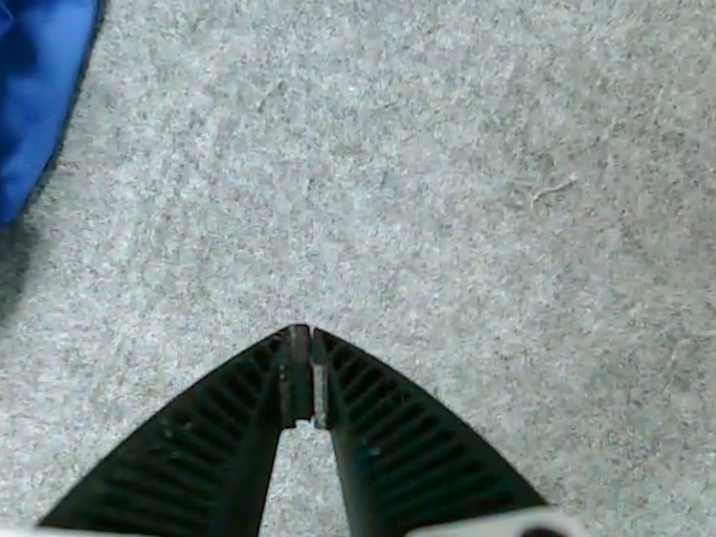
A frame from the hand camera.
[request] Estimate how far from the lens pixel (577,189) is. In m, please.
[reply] Estimated at 0.25 m.
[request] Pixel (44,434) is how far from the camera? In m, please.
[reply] 0.26 m, roughly.
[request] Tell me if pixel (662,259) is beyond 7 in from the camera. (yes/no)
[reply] Yes
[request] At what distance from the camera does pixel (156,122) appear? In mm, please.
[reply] It's roughly 233 mm from the lens.
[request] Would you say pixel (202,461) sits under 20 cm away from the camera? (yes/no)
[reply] Yes
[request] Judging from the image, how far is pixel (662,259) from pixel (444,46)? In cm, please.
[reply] About 12 cm, straight-line.
